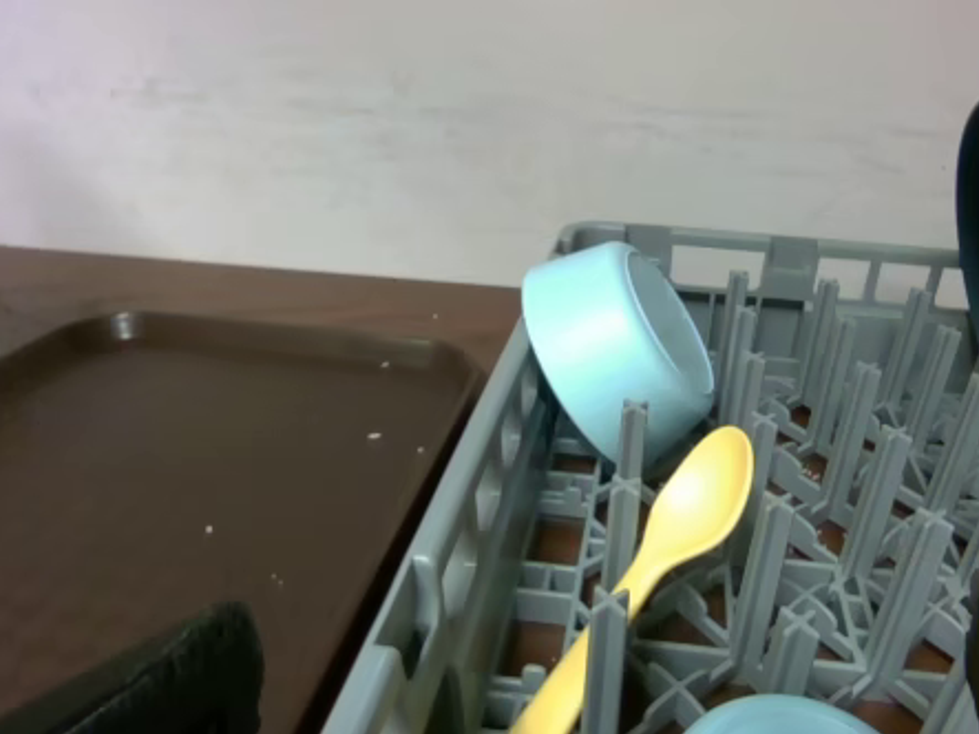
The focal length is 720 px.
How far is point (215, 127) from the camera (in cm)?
57.9
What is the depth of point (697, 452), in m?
0.255
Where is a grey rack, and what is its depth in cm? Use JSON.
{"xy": [858, 388], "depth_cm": 33.4}
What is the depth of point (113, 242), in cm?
63.9
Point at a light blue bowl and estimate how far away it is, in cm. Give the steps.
Location: (617, 345)
Opposite edges: (568, 255), (670, 445)
Size in the image = sqrt((670 - 568)^2 + (445 - 255)^2) = 216 px
Actual size: about 10.4 cm
Distance = focal length * actual size / size in the image = 720 * 10.4 / 216 = 34.7 cm
